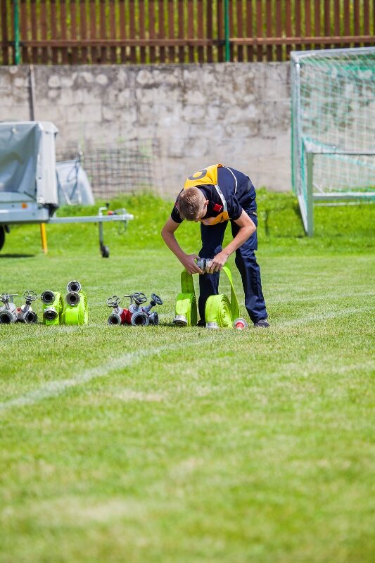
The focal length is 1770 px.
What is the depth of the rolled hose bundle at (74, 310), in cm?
1465.6
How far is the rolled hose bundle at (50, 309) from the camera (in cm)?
1470.3
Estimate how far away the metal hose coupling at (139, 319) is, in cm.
1449.2
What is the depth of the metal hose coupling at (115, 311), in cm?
1464.8
